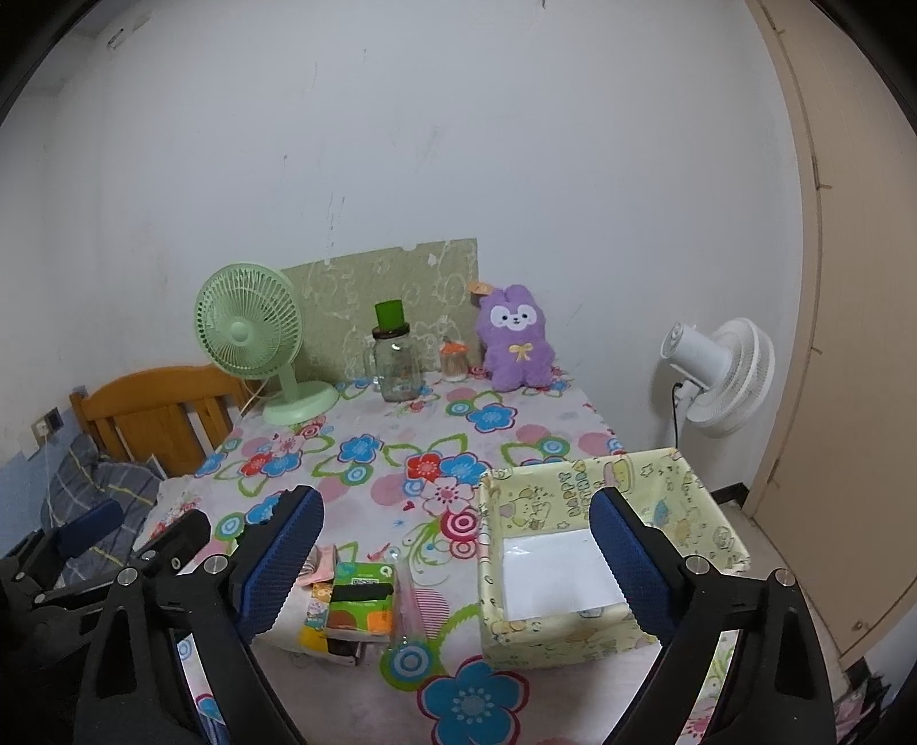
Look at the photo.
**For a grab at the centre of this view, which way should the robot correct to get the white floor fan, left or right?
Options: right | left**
right

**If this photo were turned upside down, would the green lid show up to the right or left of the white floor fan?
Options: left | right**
right

